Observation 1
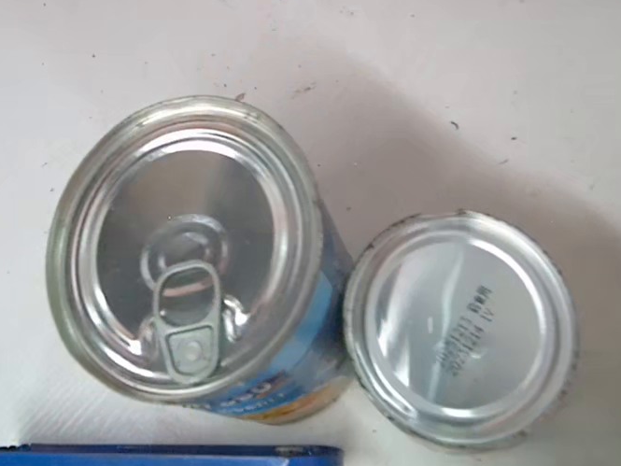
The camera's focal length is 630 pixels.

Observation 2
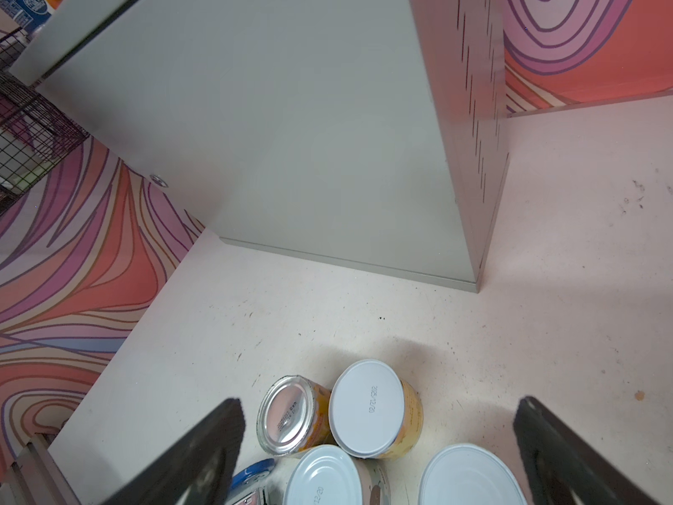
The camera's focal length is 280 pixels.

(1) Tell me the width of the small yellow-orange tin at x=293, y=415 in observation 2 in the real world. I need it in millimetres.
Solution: Around 72 millimeters
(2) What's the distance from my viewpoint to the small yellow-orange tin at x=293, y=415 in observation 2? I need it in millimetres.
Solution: Around 265 millimeters
